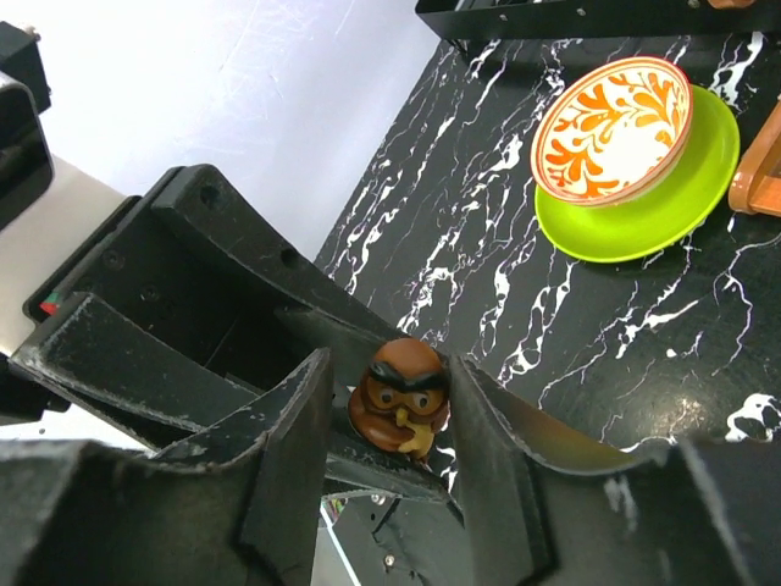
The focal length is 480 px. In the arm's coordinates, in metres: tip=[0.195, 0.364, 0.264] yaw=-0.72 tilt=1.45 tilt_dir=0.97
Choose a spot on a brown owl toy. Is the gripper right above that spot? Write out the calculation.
Brown owl toy: at (403, 388)
Going straight down, the gripper lands at: (389, 360)
Error right in the picture ~ 0.009 m
Error up in the picture ~ -0.013 m
Picture right, in the arm's axes = (cos(yaw), sin(yaw)) = (cos(-0.72), sin(-0.72)) = (0.752, -0.659)
Picture up, in the arm's axes = (-sin(yaw), cos(yaw)) = (0.659, 0.752)
Move = error right * picture right + error up * picture up = 0.009 * (0.752, -0.659) + (-0.013) * (0.659, 0.752) = (-0.002, -0.016) m
Target = tip + move = (0.195, 0.364) + (-0.002, -0.016) = (0.193, 0.348) m
Distance to move = sqrt((-0.002)**2 + (-0.016)**2) = 0.016 m
Lined up (within 0.02 m)? 0.016 < 0.02, so yes
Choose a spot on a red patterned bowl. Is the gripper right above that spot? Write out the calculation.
Red patterned bowl: at (616, 128)
Going straight down, the gripper lands at: (389, 360)
Error right in the picture ~ 0.038 m
Error up in the picture ~ 0.246 m
Picture right, in the arm's axes = (cos(yaw), sin(yaw)) = (cos(-0.72), sin(-0.72)) = (0.752, -0.659)
Picture up, in the arm's axes = (-sin(yaw), cos(yaw)) = (0.659, 0.752)
Move = error right * picture right + error up * picture up = 0.038 * (0.752, -0.659) + 0.246 * (0.659, 0.752) = (0.191, 0.160) m
Target = tip + move = (0.195, 0.364) + (0.191, 0.160) = (0.386, 0.524) m
Distance to move = sqrt(0.191**2 + 0.160**2) = 0.249 m
Lined up (within 0.02 m)? 0.249 >= 0.02, so no
